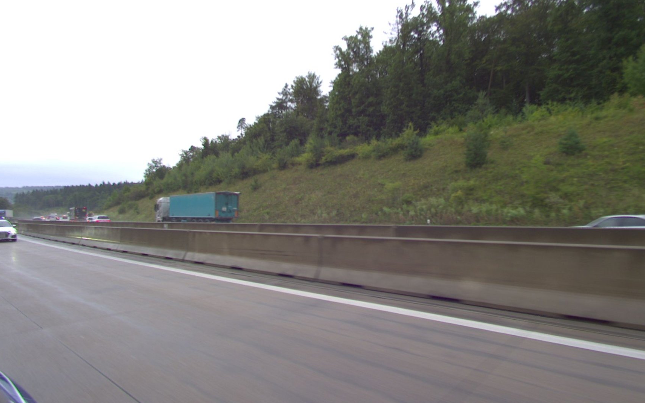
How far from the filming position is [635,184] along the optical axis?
2473cm

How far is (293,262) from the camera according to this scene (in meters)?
9.01

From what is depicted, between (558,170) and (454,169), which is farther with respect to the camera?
(454,169)

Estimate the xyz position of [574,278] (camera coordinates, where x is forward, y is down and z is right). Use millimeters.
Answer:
(5298, 1049, 3532)

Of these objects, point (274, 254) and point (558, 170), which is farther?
point (558, 170)

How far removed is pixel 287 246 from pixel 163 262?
595 cm

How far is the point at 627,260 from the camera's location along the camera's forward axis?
497 cm

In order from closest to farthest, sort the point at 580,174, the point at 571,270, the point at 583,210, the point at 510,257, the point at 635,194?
the point at 571,270 < the point at 510,257 < the point at 635,194 < the point at 583,210 < the point at 580,174

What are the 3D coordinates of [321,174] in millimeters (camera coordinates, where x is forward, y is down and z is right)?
(50941, -3533, -156)

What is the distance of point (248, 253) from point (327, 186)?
36.9 m

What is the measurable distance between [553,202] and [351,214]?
17.2m

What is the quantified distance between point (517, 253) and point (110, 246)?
17.3 metres

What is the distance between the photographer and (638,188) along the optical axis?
24291 millimetres

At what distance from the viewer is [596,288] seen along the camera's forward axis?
517 cm

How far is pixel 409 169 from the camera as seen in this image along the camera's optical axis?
1591 inches

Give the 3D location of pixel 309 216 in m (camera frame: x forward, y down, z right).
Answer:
(41.66, 1.61, -1.50)

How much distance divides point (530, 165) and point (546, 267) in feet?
97.2

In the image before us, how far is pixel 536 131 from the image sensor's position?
36.2m

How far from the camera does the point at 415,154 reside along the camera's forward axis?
41566mm

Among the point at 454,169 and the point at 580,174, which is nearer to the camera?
the point at 580,174

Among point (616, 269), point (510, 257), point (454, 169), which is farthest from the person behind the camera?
point (454, 169)

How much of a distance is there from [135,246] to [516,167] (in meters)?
29.7

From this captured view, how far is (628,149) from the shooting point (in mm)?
28004
